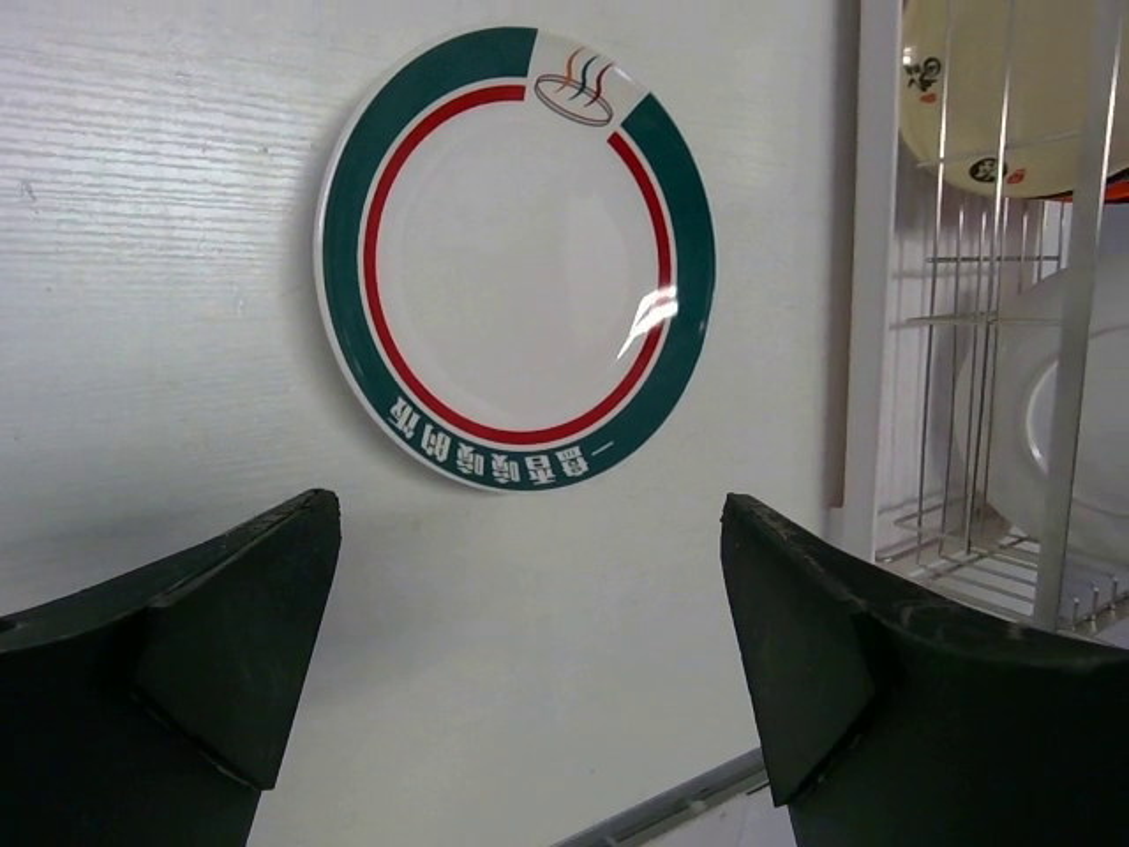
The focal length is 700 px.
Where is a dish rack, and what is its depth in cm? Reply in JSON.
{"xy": [942, 254], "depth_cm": 48.1}
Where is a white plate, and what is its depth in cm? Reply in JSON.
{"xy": [515, 246], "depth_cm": 30.7}
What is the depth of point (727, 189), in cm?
38.6
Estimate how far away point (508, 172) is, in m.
0.299
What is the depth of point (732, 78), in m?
0.377
